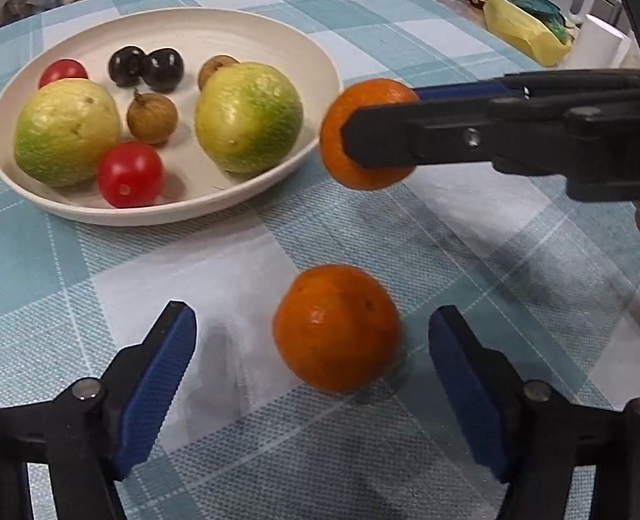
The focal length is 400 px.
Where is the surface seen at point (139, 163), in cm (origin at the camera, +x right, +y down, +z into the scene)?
(-6.9, -3.6, 13.9)

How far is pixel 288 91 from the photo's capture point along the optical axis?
0.490ft

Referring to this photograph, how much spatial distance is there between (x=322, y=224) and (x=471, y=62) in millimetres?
235

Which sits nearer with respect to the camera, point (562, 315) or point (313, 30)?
point (562, 315)

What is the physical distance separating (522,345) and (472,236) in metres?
0.058

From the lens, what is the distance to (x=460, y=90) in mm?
132

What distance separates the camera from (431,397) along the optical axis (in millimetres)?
134

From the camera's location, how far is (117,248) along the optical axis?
0.150 meters

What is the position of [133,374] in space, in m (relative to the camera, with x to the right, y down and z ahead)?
(-0.040, 0.026, 0.079)

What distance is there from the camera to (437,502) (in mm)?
112

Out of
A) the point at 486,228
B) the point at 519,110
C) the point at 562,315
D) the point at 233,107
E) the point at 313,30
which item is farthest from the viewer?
the point at 313,30

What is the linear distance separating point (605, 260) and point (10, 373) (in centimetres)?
28.5

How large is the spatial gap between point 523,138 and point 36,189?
0.188m

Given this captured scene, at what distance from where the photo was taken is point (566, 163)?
7.2 cm

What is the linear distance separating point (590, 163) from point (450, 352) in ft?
0.187

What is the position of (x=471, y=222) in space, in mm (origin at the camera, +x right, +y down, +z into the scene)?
(74, -17, 185)

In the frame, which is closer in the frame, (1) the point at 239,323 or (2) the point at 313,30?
(1) the point at 239,323

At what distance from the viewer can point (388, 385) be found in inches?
5.33

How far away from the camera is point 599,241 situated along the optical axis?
19.2 centimetres

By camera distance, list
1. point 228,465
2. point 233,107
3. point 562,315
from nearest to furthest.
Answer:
point 228,465 → point 233,107 → point 562,315

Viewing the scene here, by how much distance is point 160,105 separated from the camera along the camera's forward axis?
16.4 cm

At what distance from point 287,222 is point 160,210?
2.27 inches
